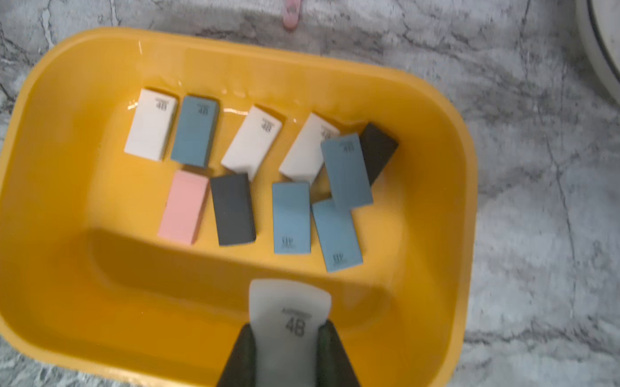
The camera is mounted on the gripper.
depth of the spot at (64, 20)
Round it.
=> It's roughly 22 cm from the lens.
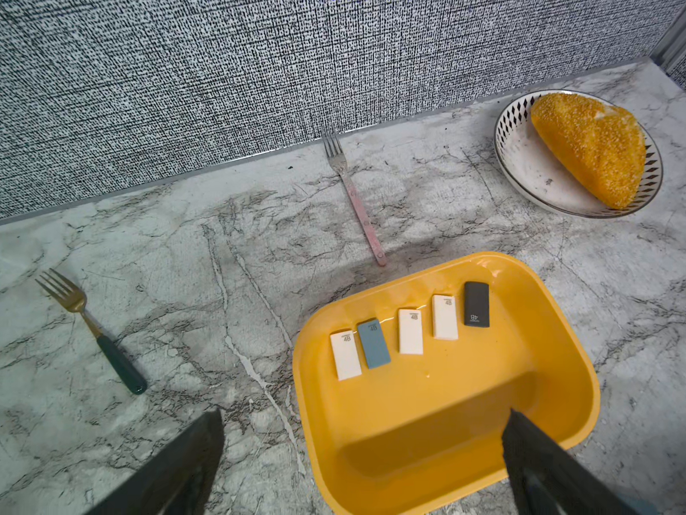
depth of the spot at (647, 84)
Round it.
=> It's roughly 44 cm from the lens.
